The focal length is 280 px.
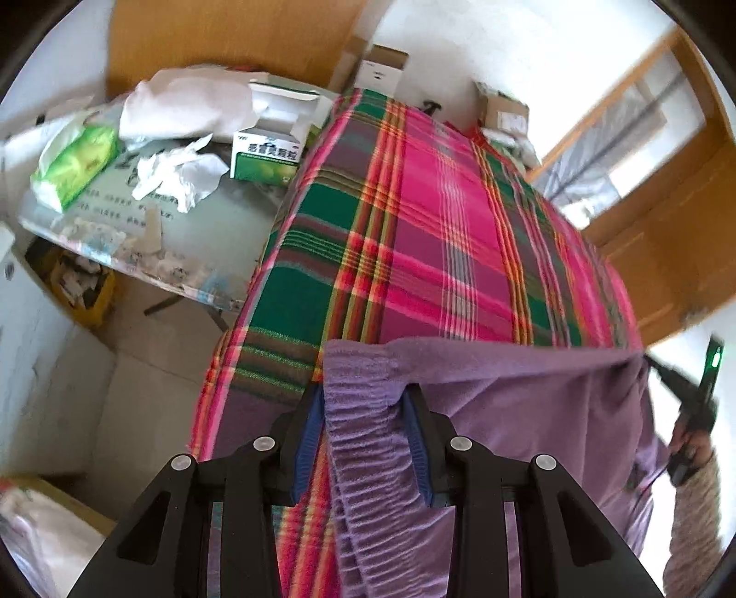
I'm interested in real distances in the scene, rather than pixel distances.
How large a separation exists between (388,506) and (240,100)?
1.494 feet

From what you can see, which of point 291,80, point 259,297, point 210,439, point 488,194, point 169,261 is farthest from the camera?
point 291,80

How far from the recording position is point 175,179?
0.233 m

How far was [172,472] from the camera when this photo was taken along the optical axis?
0.056 m

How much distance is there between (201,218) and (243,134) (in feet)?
0.358

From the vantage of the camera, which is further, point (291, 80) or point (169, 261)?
point (291, 80)

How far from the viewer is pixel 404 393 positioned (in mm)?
119

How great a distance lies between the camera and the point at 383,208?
20.0 cm

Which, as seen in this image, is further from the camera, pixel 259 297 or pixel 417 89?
pixel 417 89

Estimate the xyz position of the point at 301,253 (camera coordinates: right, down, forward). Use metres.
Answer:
(-0.037, -0.035, 0.156)

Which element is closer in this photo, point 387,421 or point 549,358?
point 387,421

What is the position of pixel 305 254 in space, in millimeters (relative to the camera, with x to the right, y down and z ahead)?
(-35, -35, 156)

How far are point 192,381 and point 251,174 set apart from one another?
619 millimetres

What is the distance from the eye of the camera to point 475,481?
6.0 cm

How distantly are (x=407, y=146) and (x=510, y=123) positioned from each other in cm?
96.9

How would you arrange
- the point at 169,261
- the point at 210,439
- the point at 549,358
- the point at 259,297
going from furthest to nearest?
1. the point at 169,261
2. the point at 549,358
3. the point at 259,297
4. the point at 210,439

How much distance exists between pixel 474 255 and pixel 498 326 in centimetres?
6.4

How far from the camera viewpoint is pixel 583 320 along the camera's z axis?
0.934 feet

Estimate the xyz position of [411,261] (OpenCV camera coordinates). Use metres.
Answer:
(0.030, -0.037, 0.188)

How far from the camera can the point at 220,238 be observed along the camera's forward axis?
0.272m

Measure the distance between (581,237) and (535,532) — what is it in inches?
23.68

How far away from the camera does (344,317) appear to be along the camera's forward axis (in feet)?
0.495

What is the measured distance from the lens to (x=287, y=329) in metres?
0.135
